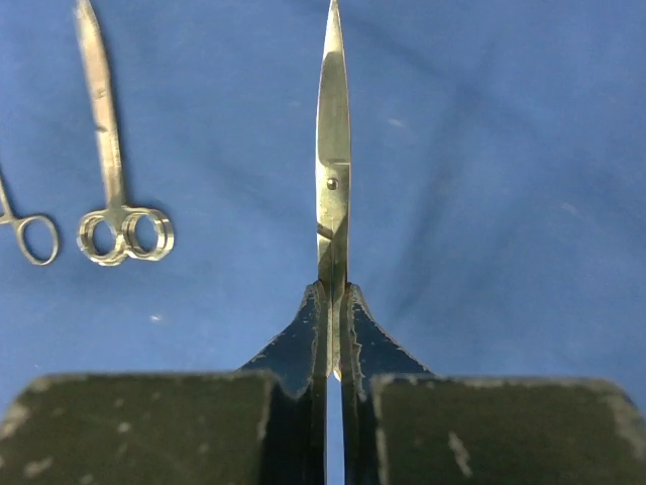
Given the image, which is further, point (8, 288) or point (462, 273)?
point (8, 288)

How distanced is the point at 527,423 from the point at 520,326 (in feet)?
0.680

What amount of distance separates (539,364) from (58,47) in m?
0.301

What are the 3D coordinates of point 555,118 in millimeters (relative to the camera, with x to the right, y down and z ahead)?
(110, -58, 201)

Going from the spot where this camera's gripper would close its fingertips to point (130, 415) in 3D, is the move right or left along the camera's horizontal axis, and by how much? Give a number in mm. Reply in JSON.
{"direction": "left", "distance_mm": 19}

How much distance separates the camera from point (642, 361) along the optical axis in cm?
21.1

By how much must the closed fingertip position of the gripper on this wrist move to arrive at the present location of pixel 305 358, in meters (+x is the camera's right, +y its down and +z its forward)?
(-0.008, 0.005, -0.065)

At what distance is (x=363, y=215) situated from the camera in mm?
222

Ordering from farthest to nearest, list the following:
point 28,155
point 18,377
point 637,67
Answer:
point 18,377
point 28,155
point 637,67

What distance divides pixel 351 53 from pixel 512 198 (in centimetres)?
10.5

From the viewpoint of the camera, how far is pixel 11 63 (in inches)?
9.46

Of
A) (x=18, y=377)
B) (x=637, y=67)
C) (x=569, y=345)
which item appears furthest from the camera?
(x=18, y=377)

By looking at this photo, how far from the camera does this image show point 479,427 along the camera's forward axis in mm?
31

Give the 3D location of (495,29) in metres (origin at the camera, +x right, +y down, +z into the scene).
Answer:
(0.080, -0.099, 0.199)

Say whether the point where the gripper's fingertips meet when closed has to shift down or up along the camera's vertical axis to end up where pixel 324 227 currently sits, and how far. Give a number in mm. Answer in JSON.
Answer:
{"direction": "up", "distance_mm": 22}

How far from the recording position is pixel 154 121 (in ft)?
0.763

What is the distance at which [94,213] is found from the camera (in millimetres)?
244

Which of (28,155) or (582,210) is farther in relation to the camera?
(28,155)

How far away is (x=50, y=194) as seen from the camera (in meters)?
0.249

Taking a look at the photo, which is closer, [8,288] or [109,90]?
[109,90]

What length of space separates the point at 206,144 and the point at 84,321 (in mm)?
127

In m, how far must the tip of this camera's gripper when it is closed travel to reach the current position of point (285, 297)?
0.091

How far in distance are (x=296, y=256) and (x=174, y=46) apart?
123 mm

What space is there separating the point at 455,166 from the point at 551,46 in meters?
0.069

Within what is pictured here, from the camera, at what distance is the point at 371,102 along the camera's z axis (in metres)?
0.213

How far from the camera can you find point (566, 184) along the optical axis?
0.670ft

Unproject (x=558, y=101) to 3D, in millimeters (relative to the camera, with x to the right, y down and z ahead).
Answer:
(111, -66, 199)
